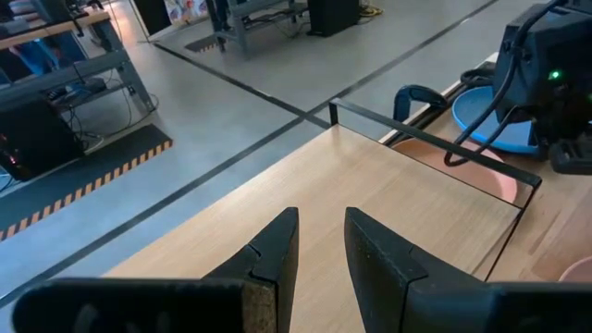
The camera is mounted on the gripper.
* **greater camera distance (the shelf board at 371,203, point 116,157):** Point 116,157.
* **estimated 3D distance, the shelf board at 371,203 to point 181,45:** 4.71 m.
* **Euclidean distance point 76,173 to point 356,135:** 2.52 m.
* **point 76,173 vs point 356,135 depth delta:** 1.86 m.
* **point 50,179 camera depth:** 2.18 m.
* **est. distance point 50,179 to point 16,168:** 0.27 m.
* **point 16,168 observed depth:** 2.19 m.
